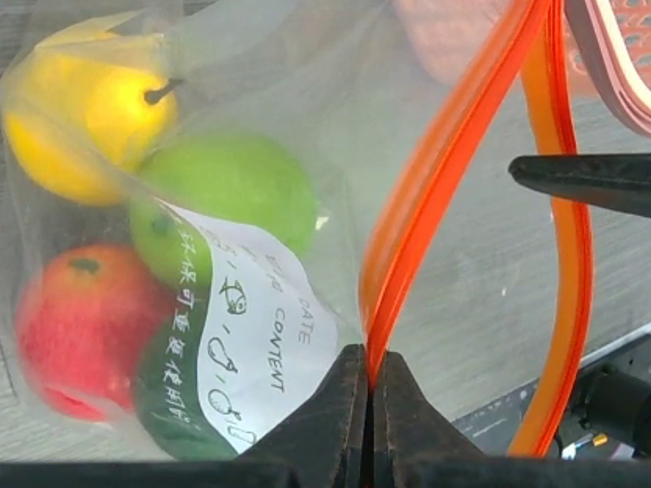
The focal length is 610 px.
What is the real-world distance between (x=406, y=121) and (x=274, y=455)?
1.184 ft

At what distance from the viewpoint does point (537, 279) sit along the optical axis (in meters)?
0.51

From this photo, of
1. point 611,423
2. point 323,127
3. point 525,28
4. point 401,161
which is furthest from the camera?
point 611,423

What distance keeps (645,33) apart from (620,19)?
0.103ft

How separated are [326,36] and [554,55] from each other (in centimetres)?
24.8

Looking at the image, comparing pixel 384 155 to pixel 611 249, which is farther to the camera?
pixel 611 249

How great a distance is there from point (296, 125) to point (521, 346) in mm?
284

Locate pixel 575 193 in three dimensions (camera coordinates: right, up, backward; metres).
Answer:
(0.065, 0.013, -0.156)

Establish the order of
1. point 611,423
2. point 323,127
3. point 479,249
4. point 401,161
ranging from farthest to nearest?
1. point 611,423
2. point 479,249
3. point 401,161
4. point 323,127

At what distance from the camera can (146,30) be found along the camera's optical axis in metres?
0.33

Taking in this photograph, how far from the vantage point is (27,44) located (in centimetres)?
30.5

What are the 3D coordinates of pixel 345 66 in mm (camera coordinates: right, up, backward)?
(13, 109, -389)

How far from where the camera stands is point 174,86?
13.19 inches

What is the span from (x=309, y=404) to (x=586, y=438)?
0.56m

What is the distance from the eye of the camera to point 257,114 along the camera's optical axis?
1.198ft

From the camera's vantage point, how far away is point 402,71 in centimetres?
41.1

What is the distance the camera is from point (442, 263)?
1.498 ft

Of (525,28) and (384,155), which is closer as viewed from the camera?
(525,28)

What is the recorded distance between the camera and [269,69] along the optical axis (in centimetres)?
36.6

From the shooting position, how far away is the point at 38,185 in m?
0.30

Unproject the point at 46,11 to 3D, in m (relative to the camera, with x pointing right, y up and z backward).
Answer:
(-0.131, 0.109, -0.306)

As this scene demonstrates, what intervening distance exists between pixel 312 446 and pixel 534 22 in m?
0.11

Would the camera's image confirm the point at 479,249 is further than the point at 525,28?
Yes
